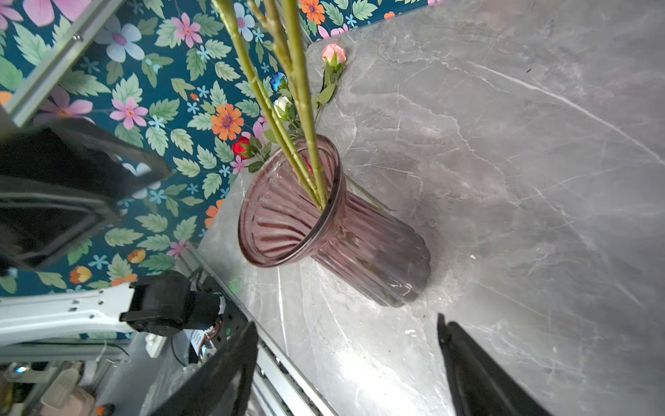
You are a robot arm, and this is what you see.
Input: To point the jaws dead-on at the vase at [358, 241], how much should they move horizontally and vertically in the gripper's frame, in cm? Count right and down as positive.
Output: (1.2, 2.7)
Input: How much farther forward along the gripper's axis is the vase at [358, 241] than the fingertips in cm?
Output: 9.9
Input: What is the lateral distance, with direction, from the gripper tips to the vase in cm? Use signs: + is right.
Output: 1.2
